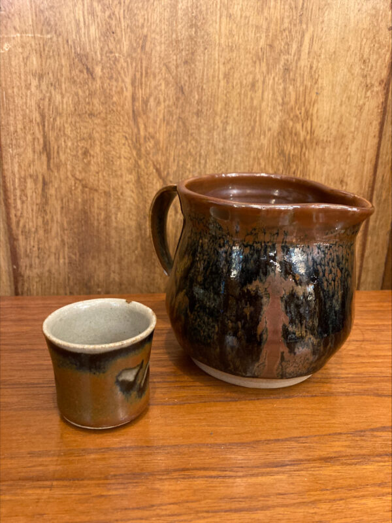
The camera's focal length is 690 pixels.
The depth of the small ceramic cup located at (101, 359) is 15.4 inches.
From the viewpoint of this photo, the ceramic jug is 16.3 inches away.
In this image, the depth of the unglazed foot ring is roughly 17.7 inches.
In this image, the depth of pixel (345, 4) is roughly 21.6 inches.
